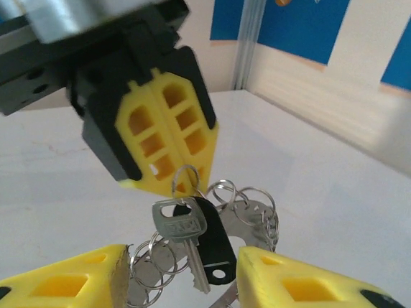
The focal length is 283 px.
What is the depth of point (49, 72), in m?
0.101
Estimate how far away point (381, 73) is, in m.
0.544
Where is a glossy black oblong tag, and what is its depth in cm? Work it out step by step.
Position in the image: (211, 246)
Endpoints: (199, 244), (226, 235)
Size in the image = √((226 - 199)² + (244 - 235)²) = 28 px
True size ≈ 1.4 cm
Distance = focal length · true size / size in the image = 283 · 1.4 / 28 = 14.2 cm
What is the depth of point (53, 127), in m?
0.547
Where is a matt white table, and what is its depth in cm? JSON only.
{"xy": [38, 187], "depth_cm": 39.4}
